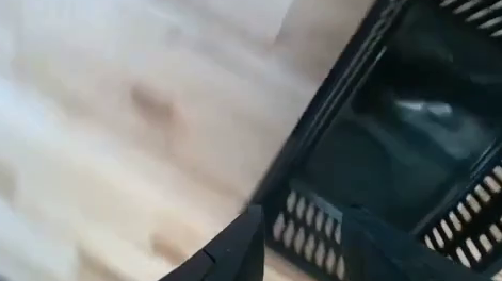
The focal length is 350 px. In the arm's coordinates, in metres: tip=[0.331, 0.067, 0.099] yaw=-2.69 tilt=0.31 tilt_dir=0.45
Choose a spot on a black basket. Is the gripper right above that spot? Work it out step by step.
Black basket: pixel (449, 136)
Spot straight below the gripper: (343, 131)
Offset right in the image ~ 0.056 m
Offset up in the image ~ 0.002 m
Image right, in the arm's axes = (cos(yaw), sin(yaw)) = (cos(-2.69), sin(-2.69)) = (-0.900, -0.436)
Image up, in the arm's axes = (-sin(yaw), cos(yaw)) = (0.436, -0.900)
Move = offset right * image right + offset up * image up = 0.056 * (-0.900, -0.436) + 0.002 * (0.436, -0.900) = (-0.050, -0.026) m
Target = tip + move = (0.331, 0.067) + (-0.050, -0.026) = (0.281, 0.041) m
Length of the move = sqrt((-0.050)**2 + (-0.026)**2) = 0.056 m
Lined up (within 0.02 m)? 0.056 >= 0.02, so no
